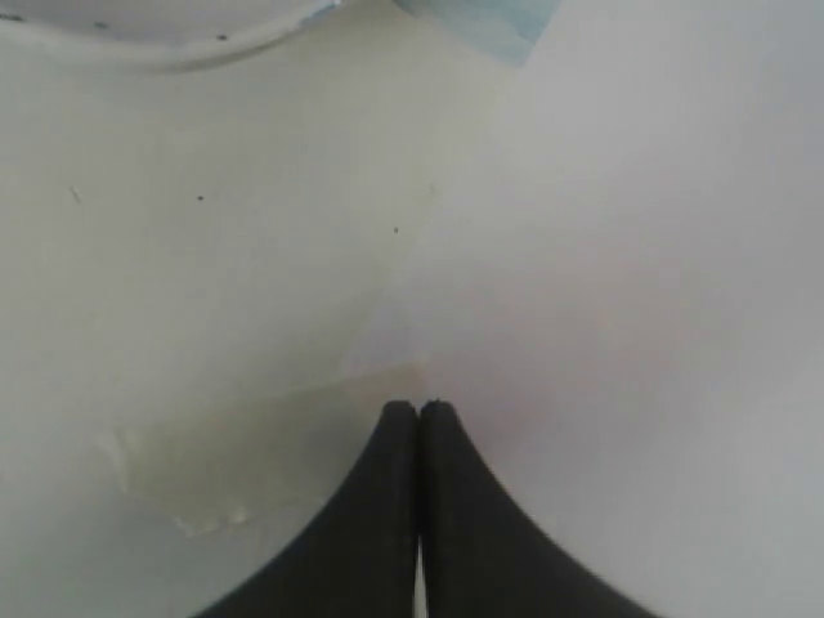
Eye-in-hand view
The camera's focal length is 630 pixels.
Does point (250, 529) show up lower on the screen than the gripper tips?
yes
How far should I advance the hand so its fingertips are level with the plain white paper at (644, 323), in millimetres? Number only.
29
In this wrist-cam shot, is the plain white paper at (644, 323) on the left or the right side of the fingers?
right
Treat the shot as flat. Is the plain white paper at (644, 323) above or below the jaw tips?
above
